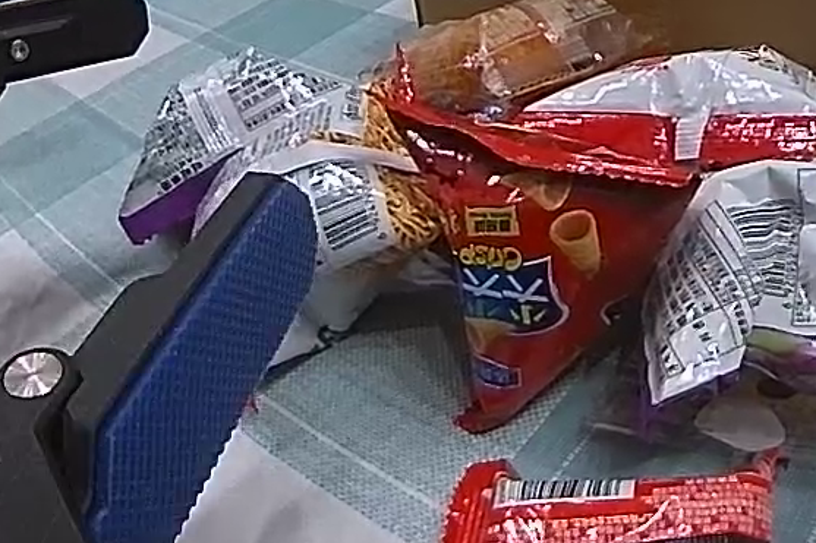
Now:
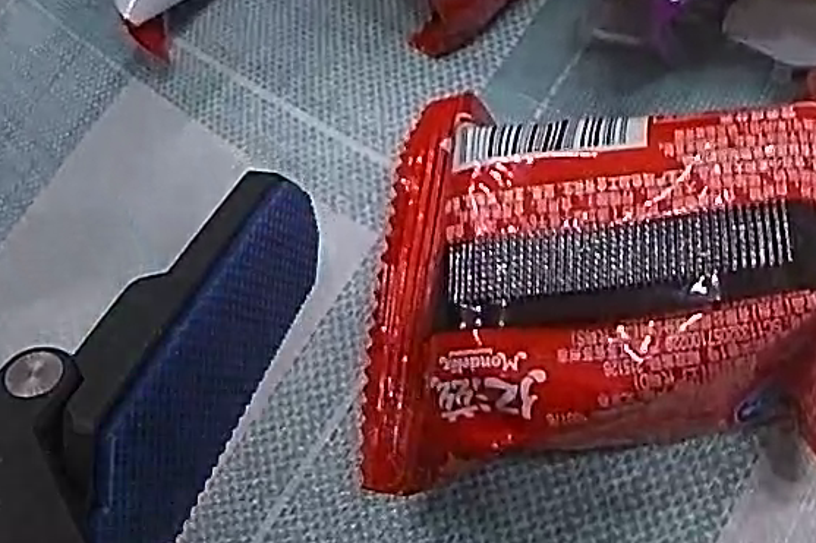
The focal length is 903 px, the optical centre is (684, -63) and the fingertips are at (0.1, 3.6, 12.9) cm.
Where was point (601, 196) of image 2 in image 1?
[599, 528]
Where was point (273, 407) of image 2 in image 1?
out of view
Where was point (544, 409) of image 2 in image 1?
out of view
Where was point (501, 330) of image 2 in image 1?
out of view
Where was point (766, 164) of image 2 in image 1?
[715, 510]
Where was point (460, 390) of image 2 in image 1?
out of view
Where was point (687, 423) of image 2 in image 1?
out of view
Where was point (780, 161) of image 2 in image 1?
[725, 509]
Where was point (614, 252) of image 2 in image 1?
out of view
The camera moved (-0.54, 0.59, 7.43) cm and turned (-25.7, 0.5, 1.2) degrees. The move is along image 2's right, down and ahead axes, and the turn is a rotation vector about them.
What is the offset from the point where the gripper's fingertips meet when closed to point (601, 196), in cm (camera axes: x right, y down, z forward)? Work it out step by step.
Same point in image 1: (599, 528)
Lens distortion: too large to triangulate
Depth ≈ 13.4 cm
Right of the camera ≈ -1.3 cm
Down from the camera ≈ 4.0 cm
Offset = (right, down, depth) - fingertips = (-1.3, 4.0, 13.4) - (0.1, 3.6, 12.9) = (-1.4, 0.4, 0.5) cm
Between the fingers? yes
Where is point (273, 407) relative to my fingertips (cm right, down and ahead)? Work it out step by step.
Same point in image 1: out of view, so can't triangulate
Depth ≈ 14.3 cm
Right of the camera ≈ -7.9 cm
Down from the camera ≈ 9.0 cm
Offset = (right, down, depth) - fingertips = (-7.9, 9.0, 14.3) - (0.1, 3.6, 12.9) = (-8.0, 5.4, 1.4) cm
Between the fingers? no
